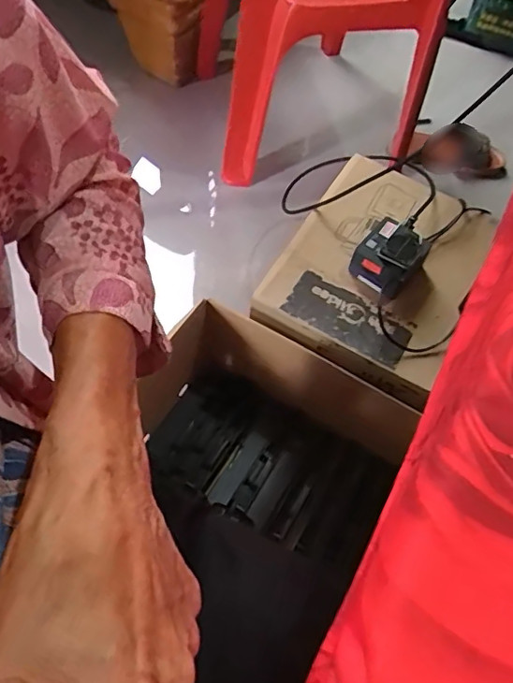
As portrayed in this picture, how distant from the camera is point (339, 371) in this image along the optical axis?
2.238 feet

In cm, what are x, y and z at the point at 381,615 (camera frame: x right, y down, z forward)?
(5.5, 12.1, 24.0)

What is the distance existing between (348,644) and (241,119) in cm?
90.1

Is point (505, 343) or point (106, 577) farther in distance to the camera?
point (505, 343)

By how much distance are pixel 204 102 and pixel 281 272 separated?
2.047 ft

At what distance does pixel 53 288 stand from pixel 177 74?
101.7cm

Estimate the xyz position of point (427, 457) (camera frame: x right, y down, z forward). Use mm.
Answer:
(91, 62, 289)

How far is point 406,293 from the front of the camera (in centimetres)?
74.4

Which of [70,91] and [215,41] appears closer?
[70,91]

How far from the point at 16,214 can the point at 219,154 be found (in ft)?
2.915

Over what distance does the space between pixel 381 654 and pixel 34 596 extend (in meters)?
0.144

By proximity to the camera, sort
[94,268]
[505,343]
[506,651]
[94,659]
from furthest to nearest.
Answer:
[505,343] → [94,268] → [506,651] → [94,659]

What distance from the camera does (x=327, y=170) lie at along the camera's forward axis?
3.322 feet

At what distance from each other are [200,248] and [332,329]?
48.7 centimetres

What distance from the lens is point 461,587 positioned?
0.240m

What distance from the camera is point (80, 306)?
0.257 m

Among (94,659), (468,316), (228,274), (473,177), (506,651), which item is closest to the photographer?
(94,659)

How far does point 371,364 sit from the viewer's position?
679 mm

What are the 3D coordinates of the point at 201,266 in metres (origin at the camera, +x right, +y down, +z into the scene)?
(-0.109, -0.150, 1.078)

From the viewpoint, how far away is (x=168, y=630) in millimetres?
206

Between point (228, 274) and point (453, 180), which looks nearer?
point (228, 274)

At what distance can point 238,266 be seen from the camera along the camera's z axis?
1.083m

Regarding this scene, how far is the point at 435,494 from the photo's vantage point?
26.5cm
